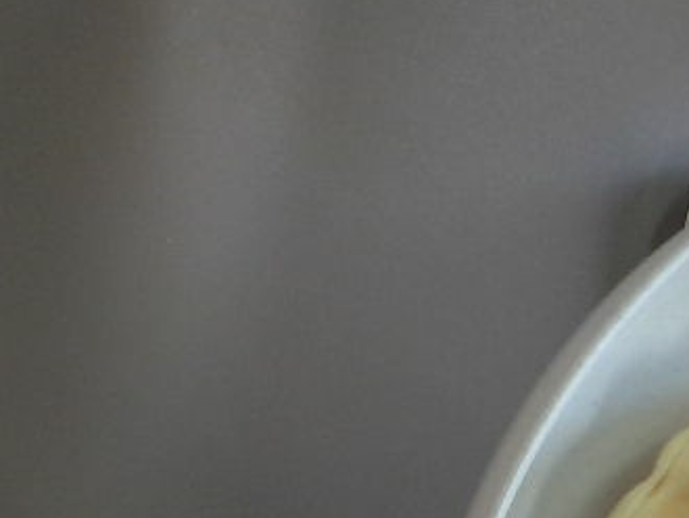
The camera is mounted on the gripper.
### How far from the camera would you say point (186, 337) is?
Close to 28.1 centimetres.

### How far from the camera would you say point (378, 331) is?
Close to 30.1 centimetres.

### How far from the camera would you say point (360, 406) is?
Close to 29.6 centimetres.

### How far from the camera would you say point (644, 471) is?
Close to 16.9 centimetres.

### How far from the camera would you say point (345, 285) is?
Close to 29.9 centimetres.

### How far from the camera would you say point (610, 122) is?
Close to 33.7 centimetres.

